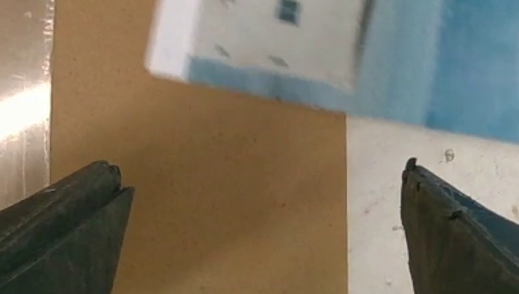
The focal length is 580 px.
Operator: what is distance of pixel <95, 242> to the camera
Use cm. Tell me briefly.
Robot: Seen from the camera, pixel <95, 242> lies at a depth of 12.7 cm.
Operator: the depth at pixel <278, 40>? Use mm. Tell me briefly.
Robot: Seen from the camera, pixel <278, 40> lies at a depth of 221 mm.
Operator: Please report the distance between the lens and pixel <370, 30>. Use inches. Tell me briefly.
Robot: The z-distance from the camera to pixel <370, 30> is 9.2 in.
